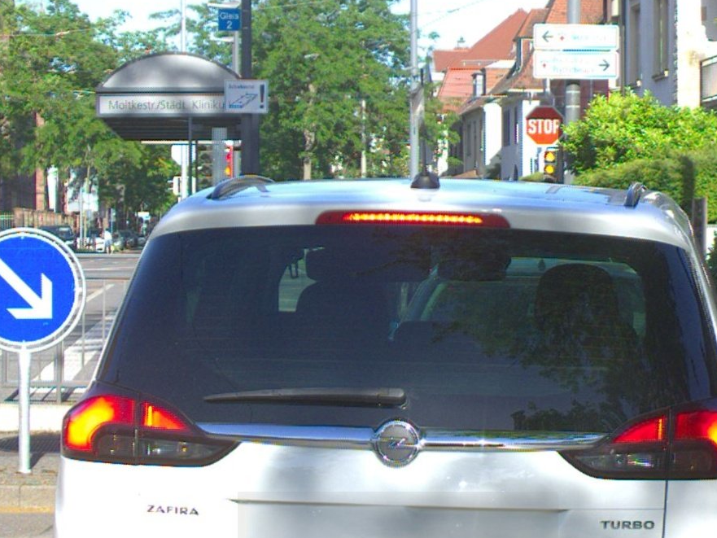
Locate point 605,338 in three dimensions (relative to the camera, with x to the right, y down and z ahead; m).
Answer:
(0.56, 0.16, 6.33)

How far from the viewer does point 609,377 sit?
6.17 metres

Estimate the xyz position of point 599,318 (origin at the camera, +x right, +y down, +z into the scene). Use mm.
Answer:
(546, 113, 6325)

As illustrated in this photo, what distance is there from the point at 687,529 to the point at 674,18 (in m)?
65.6

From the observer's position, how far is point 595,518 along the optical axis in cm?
621

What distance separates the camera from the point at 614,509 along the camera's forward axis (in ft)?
20.4

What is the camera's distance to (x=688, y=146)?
5006 cm

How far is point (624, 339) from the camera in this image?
6.41m

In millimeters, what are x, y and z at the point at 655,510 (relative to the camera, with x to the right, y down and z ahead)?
(665, 537, 6237)

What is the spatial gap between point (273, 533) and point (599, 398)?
0.80m

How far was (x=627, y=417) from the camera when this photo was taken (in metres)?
6.21

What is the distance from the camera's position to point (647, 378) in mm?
6274

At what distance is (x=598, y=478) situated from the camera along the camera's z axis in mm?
6303

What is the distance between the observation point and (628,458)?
6200 mm
